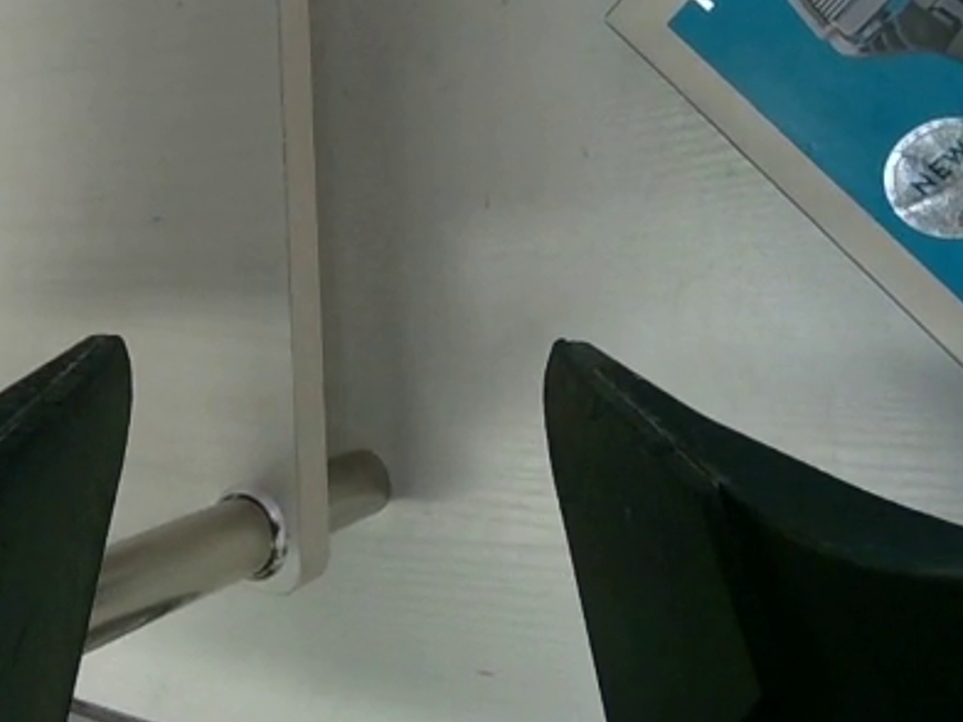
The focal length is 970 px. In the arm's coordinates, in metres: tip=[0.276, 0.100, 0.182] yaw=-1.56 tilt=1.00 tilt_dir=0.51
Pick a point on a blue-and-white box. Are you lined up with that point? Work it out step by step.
Blue-and-white box: pixel (892, 8)
Where the gripper would land, going straight down: (683, 265)
Offset right in the picture ≈ 0.060 m
Offset up in the picture ≈ 0.067 m
Picture right, in the arm's axes = (cos(yaw), sin(yaw)) = (cos(-1.56), sin(-1.56)) = (0.011, -1.000)
Picture up, in the arm's axes = (-sin(yaw), cos(yaw)) = (1.000, 0.011)
Move = offset right × picture right + offset up × picture up = 0.060 × (0.011, -1.000) + 0.067 × (1.000, 0.011) = (0.068, -0.059) m
New position = tip + move = (0.276, 0.100) + (0.068, -0.059) = (0.344, 0.041) m
Distance to move = √(0.068² + (-0.059)²) = 0.090 m
Lined up (within 0.02 m)? 0.090 ≥ 0.02, so no
